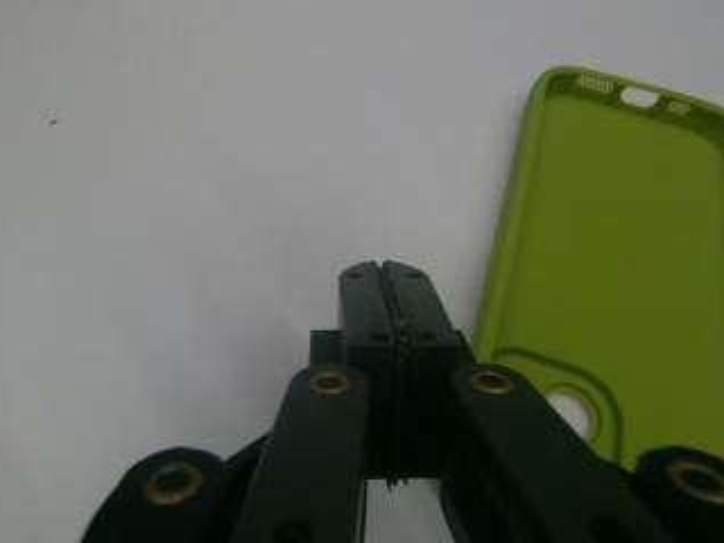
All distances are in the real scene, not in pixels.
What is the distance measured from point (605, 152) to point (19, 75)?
0.677 feet

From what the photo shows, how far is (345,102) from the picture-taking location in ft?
0.579

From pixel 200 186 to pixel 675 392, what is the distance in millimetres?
145

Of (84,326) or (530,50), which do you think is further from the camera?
(530,50)

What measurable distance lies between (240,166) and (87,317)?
0.213 ft

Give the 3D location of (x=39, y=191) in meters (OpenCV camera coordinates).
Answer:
(-0.097, -0.024, 0.142)

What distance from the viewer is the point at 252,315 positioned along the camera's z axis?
130mm

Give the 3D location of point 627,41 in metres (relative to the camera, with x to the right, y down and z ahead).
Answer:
(0.114, -0.099, 0.216)

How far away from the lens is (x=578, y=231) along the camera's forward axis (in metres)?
0.155

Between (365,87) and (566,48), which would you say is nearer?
(365,87)

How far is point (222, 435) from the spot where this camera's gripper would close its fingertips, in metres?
0.047

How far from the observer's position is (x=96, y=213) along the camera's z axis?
0.140 m

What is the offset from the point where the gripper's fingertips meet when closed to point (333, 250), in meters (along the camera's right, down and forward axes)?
(-0.011, -0.015, 0.032)

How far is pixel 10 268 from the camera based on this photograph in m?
0.128

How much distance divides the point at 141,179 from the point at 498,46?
0.151 metres

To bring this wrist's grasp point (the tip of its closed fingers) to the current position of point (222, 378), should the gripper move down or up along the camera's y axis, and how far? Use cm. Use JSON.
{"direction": "down", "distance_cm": 1.8}

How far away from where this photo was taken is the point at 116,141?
0.155 meters

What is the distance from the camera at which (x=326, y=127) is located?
0.169 meters

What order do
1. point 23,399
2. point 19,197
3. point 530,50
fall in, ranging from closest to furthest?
1. point 23,399
2. point 19,197
3. point 530,50

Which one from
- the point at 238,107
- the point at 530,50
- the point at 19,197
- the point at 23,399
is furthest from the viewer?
the point at 530,50

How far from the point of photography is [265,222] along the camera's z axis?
0.480ft

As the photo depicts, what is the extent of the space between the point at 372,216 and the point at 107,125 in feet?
0.306

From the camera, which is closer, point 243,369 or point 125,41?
point 243,369

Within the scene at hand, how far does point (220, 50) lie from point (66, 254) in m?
0.099

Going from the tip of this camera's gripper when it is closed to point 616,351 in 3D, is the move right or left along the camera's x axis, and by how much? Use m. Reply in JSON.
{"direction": "right", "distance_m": 0.066}

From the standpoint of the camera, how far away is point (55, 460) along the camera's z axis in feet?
0.348

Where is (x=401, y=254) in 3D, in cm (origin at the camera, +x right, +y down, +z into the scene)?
(1.1, -0.5, 14.6)
